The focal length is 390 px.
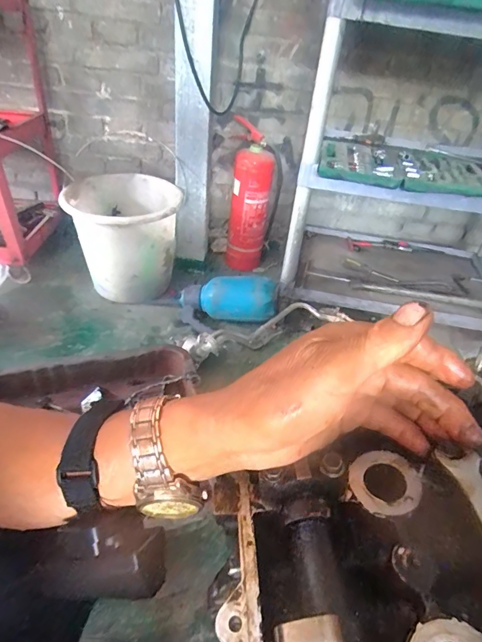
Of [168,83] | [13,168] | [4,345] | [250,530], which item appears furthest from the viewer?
[13,168]

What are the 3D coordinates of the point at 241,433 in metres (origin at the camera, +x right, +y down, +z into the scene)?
(0.000, 0.056, 0.195)

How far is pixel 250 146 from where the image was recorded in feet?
3.819

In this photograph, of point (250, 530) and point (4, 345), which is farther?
point (4, 345)

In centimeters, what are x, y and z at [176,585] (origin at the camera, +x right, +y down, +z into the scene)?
(-10.4, 42.9, 63.1)

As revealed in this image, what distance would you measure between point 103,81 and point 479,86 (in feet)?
3.353

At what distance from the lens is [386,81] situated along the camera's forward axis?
1.253m

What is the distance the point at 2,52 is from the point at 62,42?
0.561 feet

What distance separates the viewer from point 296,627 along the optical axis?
0.167 metres

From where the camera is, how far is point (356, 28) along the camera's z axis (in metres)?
1.159

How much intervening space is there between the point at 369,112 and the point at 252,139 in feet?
1.700

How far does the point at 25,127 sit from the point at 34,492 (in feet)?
4.272

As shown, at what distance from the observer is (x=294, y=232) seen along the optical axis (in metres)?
1.085

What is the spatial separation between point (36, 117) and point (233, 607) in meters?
1.397

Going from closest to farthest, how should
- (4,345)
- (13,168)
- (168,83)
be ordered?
(4,345), (168,83), (13,168)

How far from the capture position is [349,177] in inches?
35.29

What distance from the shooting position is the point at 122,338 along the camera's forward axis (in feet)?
3.533

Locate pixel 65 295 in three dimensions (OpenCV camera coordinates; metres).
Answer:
(-0.549, -0.081, 1.216)

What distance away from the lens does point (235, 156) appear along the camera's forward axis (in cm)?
125.2

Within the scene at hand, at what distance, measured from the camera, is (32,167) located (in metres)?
1.318

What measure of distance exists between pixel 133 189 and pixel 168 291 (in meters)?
0.327

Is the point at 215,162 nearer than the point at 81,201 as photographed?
No

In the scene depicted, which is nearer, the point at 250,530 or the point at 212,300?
the point at 250,530
